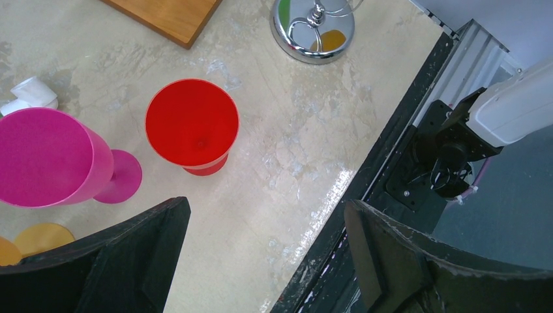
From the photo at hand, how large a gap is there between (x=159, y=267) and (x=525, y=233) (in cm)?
63.2

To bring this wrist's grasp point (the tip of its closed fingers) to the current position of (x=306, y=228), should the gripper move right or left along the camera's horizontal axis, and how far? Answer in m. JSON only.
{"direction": "right", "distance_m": 0.047}

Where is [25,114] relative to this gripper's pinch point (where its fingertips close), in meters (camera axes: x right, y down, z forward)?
(-0.205, -0.061, 0.083)

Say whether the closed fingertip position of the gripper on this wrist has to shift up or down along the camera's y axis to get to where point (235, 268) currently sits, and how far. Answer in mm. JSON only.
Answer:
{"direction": "down", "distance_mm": 133}

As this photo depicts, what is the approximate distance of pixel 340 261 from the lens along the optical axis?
42.9 cm

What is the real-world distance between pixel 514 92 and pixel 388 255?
298mm

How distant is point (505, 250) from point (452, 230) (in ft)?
0.36

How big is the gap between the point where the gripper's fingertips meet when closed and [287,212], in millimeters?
286

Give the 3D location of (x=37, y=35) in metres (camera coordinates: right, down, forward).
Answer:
(-0.346, -0.175, 0.394)

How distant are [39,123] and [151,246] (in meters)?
0.23

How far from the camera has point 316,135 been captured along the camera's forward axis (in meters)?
0.46

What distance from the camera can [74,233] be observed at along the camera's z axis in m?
0.37

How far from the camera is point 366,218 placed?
0.376 ft

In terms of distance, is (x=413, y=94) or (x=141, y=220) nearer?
(x=141, y=220)

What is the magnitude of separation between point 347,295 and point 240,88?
0.36m

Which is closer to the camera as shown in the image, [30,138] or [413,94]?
[30,138]

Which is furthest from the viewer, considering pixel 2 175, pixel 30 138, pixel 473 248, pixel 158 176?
pixel 473 248

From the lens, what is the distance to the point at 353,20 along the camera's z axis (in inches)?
18.87

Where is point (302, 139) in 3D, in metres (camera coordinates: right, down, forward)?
(0.035, -0.032, 0.450)

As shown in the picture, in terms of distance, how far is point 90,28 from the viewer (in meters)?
0.41

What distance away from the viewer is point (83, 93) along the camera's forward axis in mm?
395

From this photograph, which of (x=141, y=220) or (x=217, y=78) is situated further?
(x=217, y=78)

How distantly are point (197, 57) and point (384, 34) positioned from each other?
337 mm

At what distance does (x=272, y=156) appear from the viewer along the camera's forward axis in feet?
1.43

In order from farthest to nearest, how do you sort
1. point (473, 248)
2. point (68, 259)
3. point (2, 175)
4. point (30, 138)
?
point (473, 248), point (30, 138), point (2, 175), point (68, 259)

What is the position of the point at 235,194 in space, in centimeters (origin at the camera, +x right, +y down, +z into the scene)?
(-6.7, 5.3, 41.6)

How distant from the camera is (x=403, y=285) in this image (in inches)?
3.21
